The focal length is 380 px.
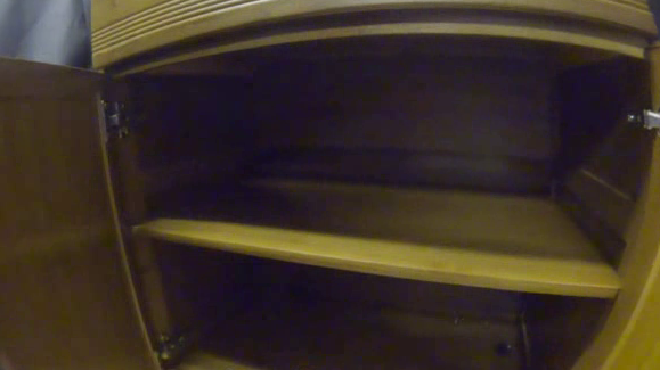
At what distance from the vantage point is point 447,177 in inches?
21.44

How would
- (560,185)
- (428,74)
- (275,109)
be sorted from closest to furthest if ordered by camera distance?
(560,185)
(428,74)
(275,109)

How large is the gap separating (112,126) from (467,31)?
1.142 feet

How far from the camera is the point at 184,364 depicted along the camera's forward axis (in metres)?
0.451

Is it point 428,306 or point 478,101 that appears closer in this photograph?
point 478,101

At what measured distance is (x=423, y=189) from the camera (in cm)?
52.5

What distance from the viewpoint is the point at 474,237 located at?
0.325 metres

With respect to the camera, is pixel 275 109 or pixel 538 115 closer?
pixel 538 115

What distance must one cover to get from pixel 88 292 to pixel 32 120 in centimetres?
19.6

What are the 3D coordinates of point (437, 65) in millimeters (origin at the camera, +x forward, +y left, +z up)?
(500, -163, 200)

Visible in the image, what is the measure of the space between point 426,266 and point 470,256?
0.045m

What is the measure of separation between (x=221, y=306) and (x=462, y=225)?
1.420 ft

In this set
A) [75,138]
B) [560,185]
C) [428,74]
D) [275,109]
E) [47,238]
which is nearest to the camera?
[47,238]

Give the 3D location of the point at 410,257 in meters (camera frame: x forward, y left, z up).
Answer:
(0.284, -0.066, -0.064)

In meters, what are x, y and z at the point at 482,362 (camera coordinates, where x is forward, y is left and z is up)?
(0.464, -0.249, -0.289)

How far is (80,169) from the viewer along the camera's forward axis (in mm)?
287

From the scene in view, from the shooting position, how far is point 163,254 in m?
0.433

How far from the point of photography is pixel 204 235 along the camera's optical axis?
346 millimetres

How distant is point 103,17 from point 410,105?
0.433 m

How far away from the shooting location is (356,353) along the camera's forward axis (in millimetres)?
508

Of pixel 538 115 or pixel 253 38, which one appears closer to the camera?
pixel 253 38

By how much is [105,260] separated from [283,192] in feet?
0.876

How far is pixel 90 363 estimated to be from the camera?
0.262 m
